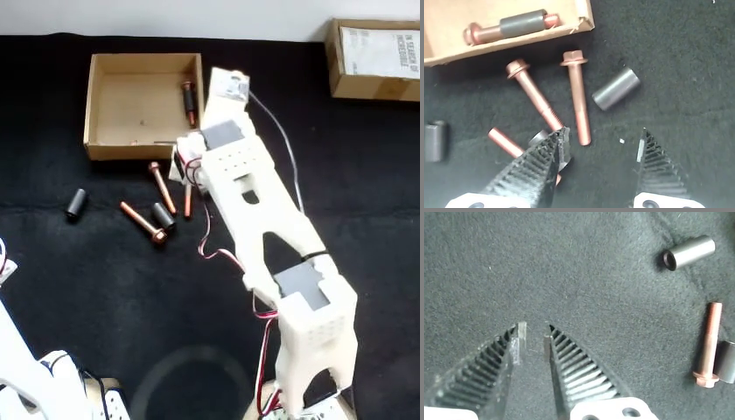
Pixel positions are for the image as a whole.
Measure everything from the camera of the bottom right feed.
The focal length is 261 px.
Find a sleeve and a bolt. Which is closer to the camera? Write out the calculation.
Sleeve: pixel (689, 253), depth ~ 18.8 cm
Bolt: pixel (709, 346), depth ~ 21.1 cm
Compare the depths: 18.8 < 21.1
Closer: sleeve
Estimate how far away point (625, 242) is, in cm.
19.7
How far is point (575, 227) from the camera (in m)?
0.192
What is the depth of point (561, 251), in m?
0.194
